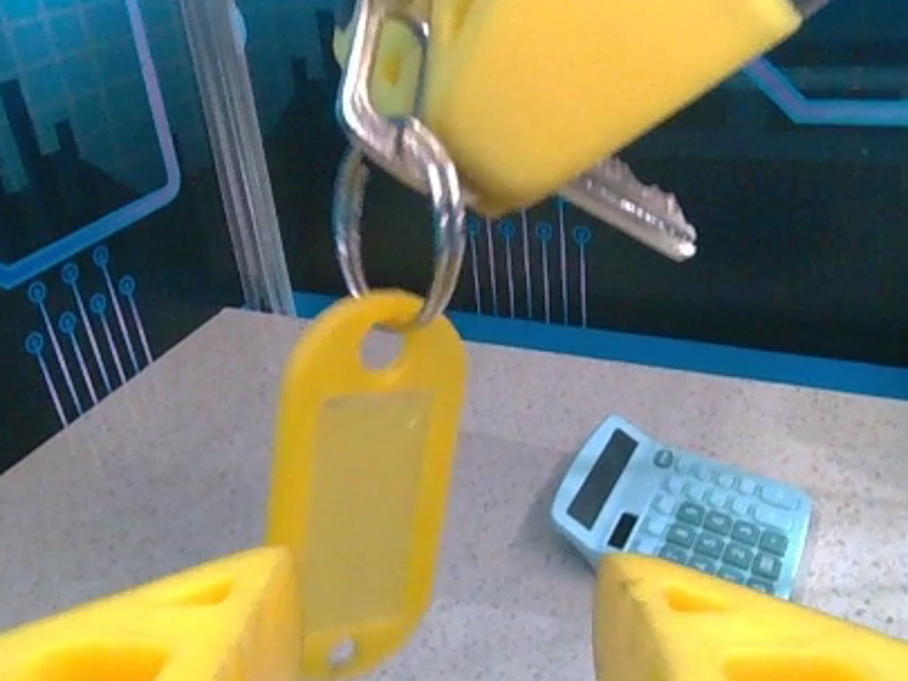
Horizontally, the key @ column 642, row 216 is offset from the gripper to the right.
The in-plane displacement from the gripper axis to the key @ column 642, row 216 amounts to 24 mm to the right and 31 mm up.
